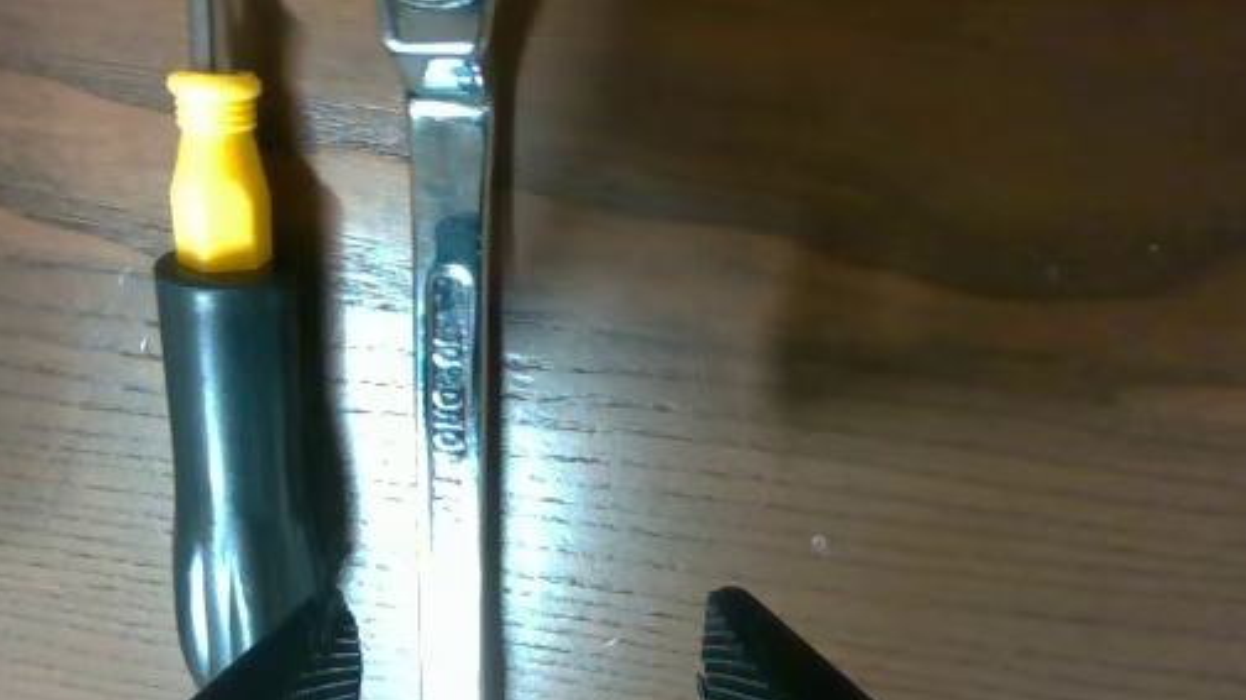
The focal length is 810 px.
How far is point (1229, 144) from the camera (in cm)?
9.4
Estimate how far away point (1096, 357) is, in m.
0.11
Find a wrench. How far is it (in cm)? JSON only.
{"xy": [438, 6], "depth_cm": 9.0}
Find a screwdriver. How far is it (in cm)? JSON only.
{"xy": [245, 562], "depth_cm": 11.5}
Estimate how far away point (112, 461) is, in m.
0.13
